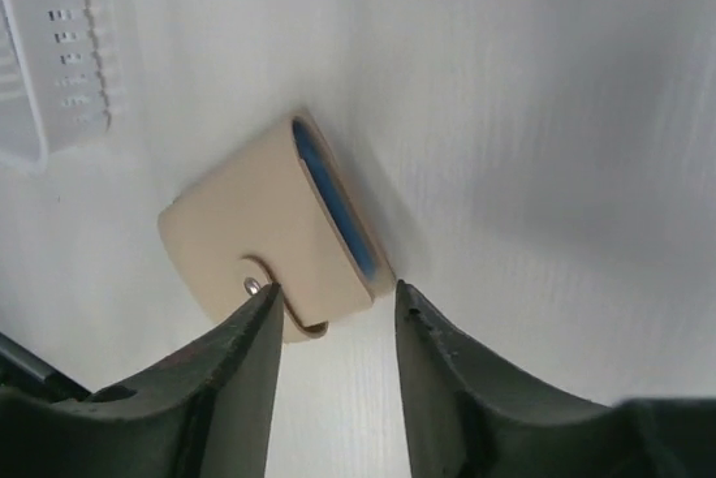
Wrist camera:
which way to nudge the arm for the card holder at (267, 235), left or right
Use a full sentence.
With the gripper as reference, the card holder at (267, 235) sits to the left.
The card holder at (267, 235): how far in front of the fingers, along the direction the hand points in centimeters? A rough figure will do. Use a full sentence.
The remaining forward travel before the fingers are even with the card holder at (267, 235) is 5 cm.
